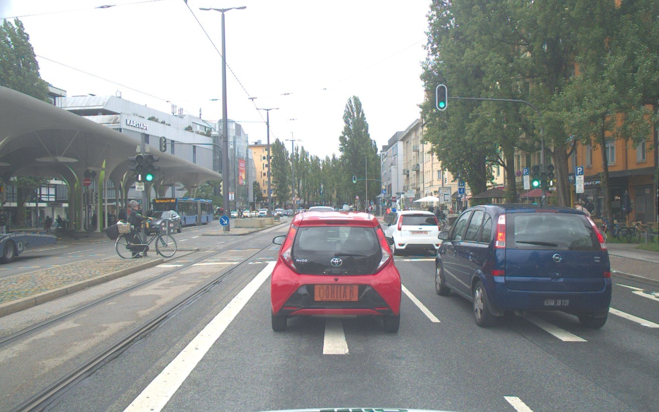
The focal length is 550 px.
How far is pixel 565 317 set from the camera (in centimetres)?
648

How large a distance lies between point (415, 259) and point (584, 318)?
30.2 ft

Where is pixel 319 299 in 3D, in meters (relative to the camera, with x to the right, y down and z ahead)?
(-0.18, 1.06, 6.38)

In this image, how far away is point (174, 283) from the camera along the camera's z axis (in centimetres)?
1122

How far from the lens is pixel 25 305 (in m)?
8.47

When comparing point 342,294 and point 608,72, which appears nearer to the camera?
point 342,294

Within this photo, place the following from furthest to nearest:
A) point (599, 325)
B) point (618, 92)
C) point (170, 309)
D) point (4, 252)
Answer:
point (618, 92) → point (4, 252) → point (170, 309) → point (599, 325)

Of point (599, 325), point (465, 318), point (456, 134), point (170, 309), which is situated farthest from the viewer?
point (456, 134)

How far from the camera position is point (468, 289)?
26.4 ft

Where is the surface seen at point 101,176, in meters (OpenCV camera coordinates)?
(-19.75, -2.09, 46.92)

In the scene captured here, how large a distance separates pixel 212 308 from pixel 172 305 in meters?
0.79

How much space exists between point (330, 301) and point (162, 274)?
26.4ft

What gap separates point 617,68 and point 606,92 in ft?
6.39

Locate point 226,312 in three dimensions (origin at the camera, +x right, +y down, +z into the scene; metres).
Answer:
(-1.58, 1.52, 8.03)

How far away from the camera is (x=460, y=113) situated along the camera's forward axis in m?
39.9

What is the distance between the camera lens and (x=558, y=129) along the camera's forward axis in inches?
841

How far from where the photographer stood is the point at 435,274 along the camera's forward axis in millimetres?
13100

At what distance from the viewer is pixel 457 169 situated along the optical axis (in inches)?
1837

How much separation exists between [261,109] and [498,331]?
2754 inches

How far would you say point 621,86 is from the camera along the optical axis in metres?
18.6

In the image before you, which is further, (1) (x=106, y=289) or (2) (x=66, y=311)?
(1) (x=106, y=289)

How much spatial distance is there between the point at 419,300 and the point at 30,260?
15.0 m

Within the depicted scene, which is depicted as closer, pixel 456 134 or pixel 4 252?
pixel 4 252
